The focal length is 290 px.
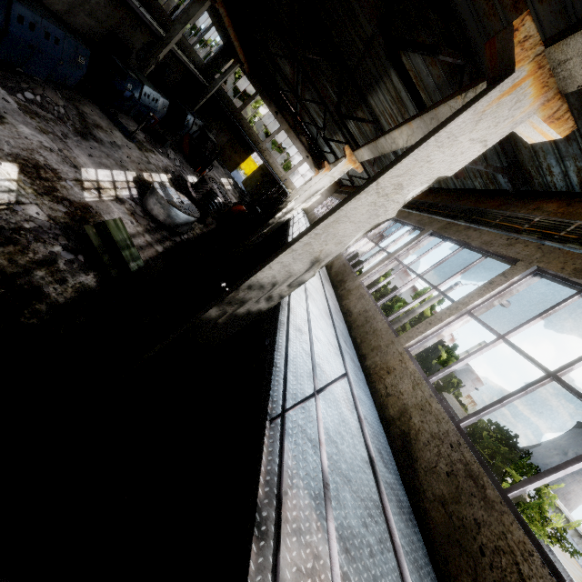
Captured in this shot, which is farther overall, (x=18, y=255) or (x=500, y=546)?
(x=18, y=255)

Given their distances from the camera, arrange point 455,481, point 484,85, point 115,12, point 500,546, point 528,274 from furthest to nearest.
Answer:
point 115,12
point 528,274
point 484,85
point 455,481
point 500,546

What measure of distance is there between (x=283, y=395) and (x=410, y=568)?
1.91 m

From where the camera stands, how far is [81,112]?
1189cm

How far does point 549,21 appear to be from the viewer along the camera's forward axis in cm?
436

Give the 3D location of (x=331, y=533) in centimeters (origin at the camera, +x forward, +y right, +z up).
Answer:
(118, 16, -98)

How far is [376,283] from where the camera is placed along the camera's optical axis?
61.8m

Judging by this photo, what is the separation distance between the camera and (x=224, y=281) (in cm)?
1309

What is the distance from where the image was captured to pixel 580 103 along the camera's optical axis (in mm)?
4699

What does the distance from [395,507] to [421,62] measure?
9.70m

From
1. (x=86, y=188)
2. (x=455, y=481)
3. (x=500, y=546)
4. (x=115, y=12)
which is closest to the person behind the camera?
(x=500, y=546)

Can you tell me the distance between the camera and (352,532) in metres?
2.07

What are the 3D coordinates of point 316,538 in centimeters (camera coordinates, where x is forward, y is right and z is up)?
(171, 15, -146)

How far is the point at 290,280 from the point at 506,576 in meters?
3.38

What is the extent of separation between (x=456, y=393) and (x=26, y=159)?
8461cm

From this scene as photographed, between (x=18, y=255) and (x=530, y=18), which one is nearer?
(x=530, y=18)

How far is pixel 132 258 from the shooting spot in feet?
26.0

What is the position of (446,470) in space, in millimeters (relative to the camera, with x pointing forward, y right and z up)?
(3434, 1829, -2119)

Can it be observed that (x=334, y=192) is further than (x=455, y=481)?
Yes

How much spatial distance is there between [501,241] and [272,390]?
625 centimetres

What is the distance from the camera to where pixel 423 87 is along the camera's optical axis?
27.0 ft

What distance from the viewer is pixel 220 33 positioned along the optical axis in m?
26.7

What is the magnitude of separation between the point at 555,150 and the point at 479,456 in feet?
19.6
